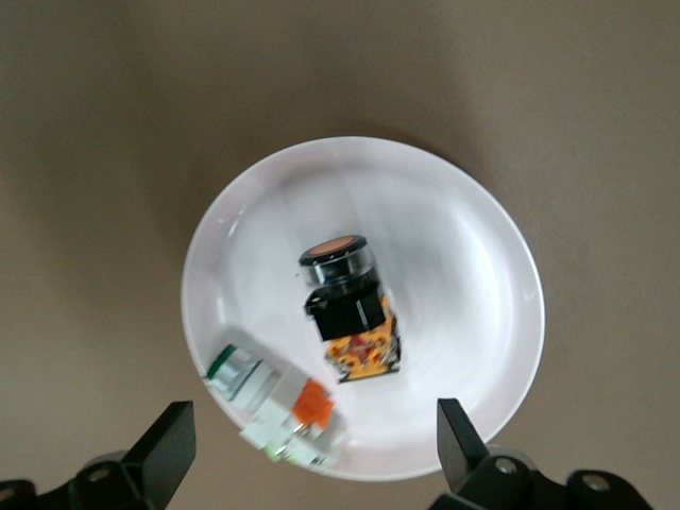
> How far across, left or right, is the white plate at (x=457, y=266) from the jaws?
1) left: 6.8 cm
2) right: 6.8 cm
2
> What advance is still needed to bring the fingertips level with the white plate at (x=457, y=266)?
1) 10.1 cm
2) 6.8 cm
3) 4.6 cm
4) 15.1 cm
3
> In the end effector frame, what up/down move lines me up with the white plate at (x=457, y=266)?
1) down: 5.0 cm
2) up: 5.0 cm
2
